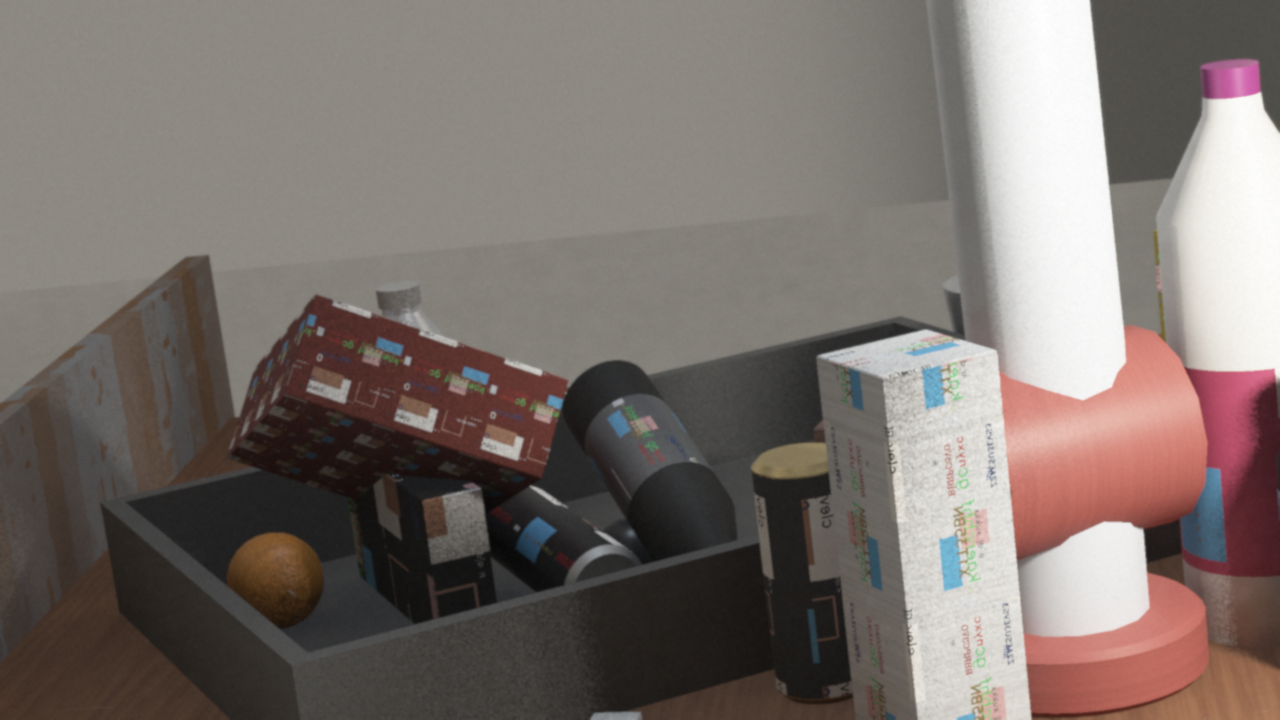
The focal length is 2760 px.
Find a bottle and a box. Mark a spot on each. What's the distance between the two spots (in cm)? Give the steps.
Bottle: pixel (648, 461), depth ~ 165.5 cm
Box: pixel (393, 408), depth ~ 157.6 cm
Gap across the image ~ 15.0 cm
Depth gap = 165.5 - 157.6 = 7.9 cm
Straight-line distance = sqrt(gap across the image**2 + depth gap**2) = sqrt(15.0**2 + 7.9**2) = 17.0 cm
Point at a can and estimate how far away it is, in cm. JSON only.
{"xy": [551, 543], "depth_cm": 164.1}
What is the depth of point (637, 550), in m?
1.680
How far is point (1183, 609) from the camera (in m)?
1.462
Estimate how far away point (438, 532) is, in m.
1.622
